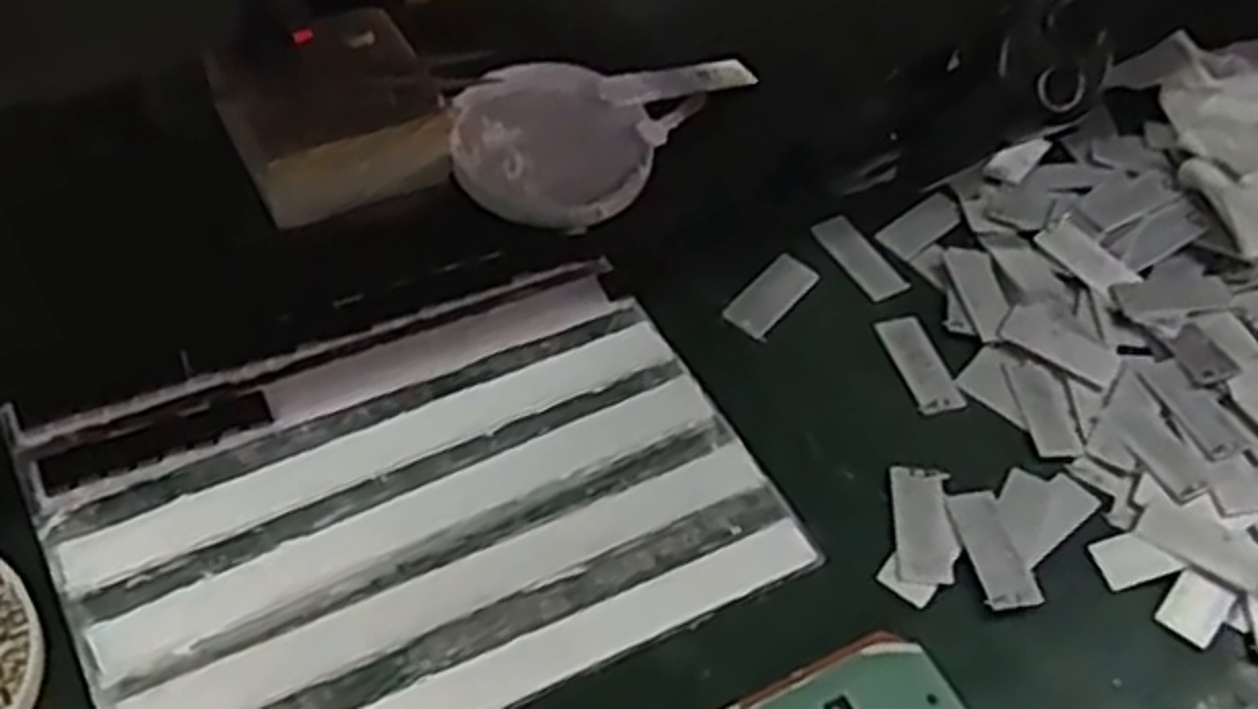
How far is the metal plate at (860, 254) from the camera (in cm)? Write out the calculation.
Endpoints: (823, 221), (894, 296)
Actual size ≈ 4.9 cm
Size in pixels = √((894 - 823)² + (296 - 221)²) = 103 px
Focal length ≈ 1190 px
Depth = focal length × actual size / size in pixels = 1190 × 4.9 / 103 = 56.6 cm
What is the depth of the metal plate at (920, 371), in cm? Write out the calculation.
Endpoints: (894, 318), (946, 411)
Actual size ≈ 4.7 cm
Size in pixels = √((946 - 894)² + (411 - 318)²) = 107 px
Depth = focal length × actual size / size in pixels = 1190 × 4.7 / 107 = 52.3 cm
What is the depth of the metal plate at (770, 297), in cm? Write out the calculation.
Endpoints: (801, 262), (739, 329)
Actual size ≈ 4.1 cm
Size in pixels = √((801 - 739)² + (329 - 262)²) = 91 px
Depth = focal length × actual size / size in pixels = 1190 × 4.1 / 91 = 53.6 cm
